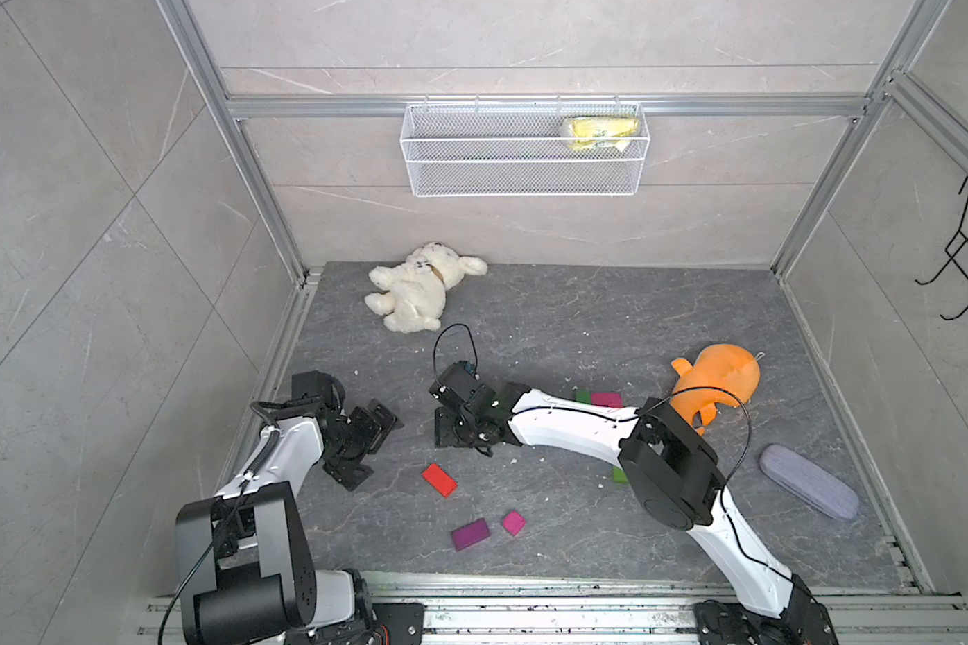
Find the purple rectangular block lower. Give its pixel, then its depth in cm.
(469, 533), 84.3 cm
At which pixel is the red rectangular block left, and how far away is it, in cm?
(445, 484), 89.6 cm
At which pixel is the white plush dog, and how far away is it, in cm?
(410, 296), 104.6 cm
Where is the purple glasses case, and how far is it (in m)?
(794, 471), 0.876 m
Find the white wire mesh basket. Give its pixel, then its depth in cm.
(500, 141), 87.7 cm
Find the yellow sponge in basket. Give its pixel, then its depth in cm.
(592, 132), 86.4 cm
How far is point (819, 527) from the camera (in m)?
0.850
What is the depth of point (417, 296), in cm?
105.0
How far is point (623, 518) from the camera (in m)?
0.862
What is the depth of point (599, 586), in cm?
81.7
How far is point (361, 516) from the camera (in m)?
0.864
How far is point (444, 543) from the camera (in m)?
0.836
